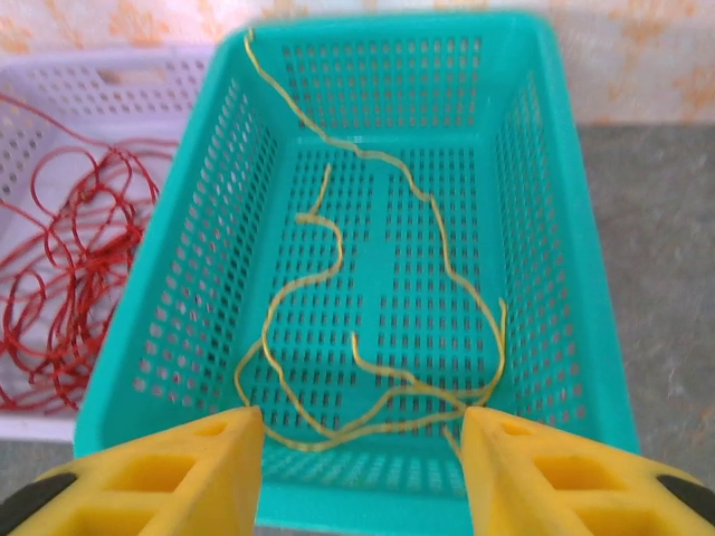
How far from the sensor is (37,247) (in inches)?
15.71

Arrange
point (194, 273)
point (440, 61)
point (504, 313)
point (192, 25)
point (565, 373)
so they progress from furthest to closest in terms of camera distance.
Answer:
point (192, 25), point (440, 61), point (504, 313), point (194, 273), point (565, 373)

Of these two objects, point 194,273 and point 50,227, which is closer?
point 194,273

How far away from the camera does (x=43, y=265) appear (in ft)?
1.277

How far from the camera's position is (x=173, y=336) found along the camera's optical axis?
270mm

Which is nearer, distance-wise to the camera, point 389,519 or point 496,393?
point 389,519

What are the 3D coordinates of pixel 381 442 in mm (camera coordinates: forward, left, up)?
(288, -13, -118)

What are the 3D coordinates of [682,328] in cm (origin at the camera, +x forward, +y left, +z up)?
(30.8, -22.8, -4.6)

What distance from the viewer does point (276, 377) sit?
1.046 ft

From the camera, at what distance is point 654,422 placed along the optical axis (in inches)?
11.08

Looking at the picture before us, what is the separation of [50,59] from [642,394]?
0.575 m

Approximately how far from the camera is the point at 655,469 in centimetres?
6.6

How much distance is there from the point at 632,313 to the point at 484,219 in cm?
13.0

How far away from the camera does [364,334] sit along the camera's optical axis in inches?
12.91

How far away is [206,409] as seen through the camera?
295 millimetres

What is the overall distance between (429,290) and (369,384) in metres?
0.086

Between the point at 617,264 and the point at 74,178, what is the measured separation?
1.658 feet

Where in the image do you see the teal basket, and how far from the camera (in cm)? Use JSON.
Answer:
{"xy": [531, 223], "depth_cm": 29.3}
